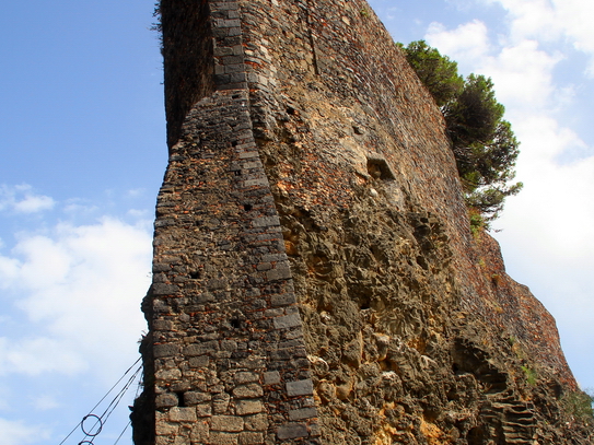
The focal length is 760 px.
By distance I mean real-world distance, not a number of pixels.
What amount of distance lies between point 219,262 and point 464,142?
13.8 metres

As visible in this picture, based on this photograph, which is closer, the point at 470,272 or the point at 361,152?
the point at 361,152

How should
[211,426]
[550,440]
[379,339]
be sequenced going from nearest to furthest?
[211,426]
[379,339]
[550,440]

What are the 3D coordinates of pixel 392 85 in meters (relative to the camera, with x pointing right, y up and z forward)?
(1.58, 2.27, 12.62)

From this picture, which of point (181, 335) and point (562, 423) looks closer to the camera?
point (181, 335)

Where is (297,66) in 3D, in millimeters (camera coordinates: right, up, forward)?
(1, 2039, 9956)

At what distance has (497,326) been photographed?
12.4 m

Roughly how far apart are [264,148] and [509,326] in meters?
8.46

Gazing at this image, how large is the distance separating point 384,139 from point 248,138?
3.16 m

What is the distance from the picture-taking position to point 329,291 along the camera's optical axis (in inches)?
322

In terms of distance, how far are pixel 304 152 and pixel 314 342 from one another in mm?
2454

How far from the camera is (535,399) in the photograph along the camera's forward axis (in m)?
10.6

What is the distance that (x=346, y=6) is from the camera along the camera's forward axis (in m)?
11.8

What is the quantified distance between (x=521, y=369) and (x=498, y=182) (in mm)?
10567

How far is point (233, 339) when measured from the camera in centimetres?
693

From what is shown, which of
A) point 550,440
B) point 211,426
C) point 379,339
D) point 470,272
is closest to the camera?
point 211,426

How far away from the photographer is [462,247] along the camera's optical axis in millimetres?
13322

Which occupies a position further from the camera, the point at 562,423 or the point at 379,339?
the point at 562,423

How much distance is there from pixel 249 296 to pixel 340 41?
5.34 m

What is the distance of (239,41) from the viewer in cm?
937

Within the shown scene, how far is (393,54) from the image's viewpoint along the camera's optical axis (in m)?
13.5

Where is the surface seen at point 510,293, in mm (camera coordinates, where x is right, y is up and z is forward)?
(4665, -1555, 16522)

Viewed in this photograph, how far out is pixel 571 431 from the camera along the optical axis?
11.4m
